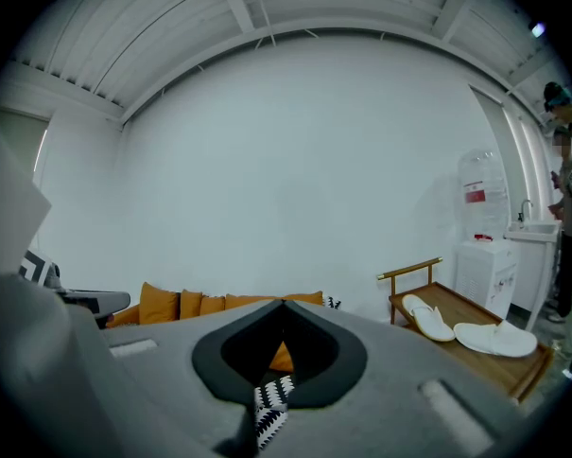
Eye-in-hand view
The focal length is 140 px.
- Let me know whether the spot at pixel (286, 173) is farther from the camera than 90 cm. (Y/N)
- N
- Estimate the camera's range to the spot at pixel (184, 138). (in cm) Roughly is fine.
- It's about 86 cm away.
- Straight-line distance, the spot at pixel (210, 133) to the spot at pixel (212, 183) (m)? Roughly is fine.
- I'd say 0.38 m.
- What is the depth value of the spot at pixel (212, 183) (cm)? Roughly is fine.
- Somewhere near 82 cm.
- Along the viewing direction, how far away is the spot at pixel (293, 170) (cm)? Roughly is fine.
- Close to 74 cm.
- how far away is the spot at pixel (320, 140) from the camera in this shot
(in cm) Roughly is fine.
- Roughly 71 cm from the viewpoint.
